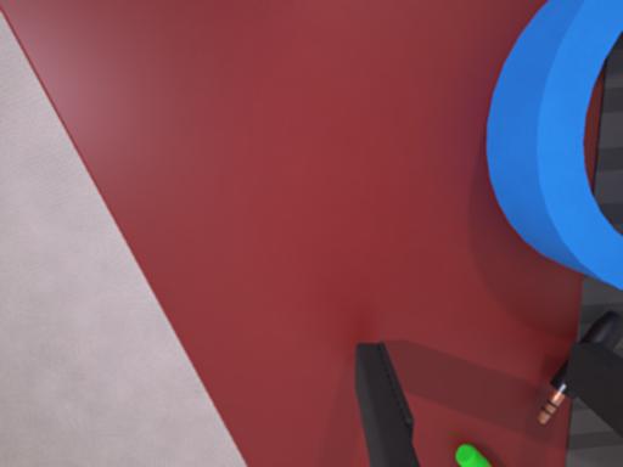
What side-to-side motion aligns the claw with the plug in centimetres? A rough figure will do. Right by 4cm.
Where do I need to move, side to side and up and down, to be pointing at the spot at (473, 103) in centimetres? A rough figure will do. Left by 1cm, up by 9cm.
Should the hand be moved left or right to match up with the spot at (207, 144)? Left.
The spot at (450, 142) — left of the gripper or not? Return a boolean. True
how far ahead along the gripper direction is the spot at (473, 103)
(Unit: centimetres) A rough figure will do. 1cm.
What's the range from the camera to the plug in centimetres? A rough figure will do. 12cm.
